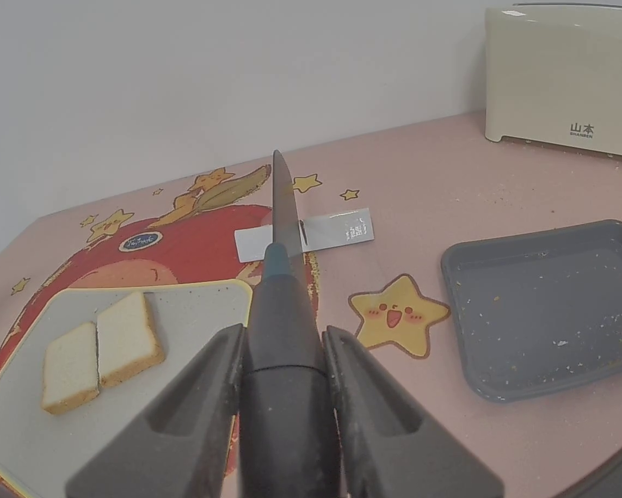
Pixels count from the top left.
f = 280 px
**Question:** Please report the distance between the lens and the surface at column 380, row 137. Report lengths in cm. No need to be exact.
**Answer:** Approximately 38 centimeters

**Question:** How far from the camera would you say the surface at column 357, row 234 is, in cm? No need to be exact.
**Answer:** Approximately 23 centimeters

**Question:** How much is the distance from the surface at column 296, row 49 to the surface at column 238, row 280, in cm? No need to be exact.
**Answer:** Approximately 31 centimeters

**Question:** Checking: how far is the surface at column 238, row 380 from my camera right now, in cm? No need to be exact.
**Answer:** Approximately 8 centimeters

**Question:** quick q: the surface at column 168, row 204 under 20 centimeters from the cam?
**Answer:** No

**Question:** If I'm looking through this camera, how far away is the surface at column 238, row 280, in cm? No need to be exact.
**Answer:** Approximately 23 centimeters

